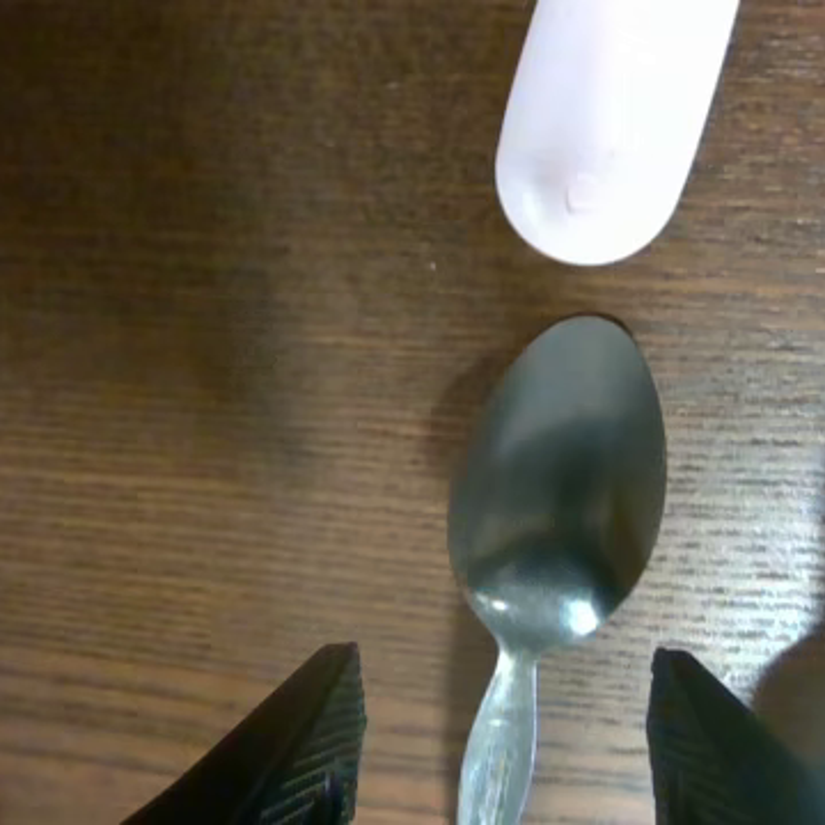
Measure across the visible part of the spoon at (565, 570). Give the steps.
True size ≈ 2.5 cm
Edge pixels: (454, 570), (642, 570)
Size in pixels = 642 - 454 = 188 px
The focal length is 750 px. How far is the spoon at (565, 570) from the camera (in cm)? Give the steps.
Depth = focal length * true size / size in pixels = 750 * 2.5 / 188 = 10.0 cm
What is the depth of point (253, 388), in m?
0.109
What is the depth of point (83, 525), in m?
0.121
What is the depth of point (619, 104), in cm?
8.2
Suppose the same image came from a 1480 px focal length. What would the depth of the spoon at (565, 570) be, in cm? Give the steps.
Depth = focal length * true size / size in pixels = 1480 * 2.5 / 188 = 19.7 cm
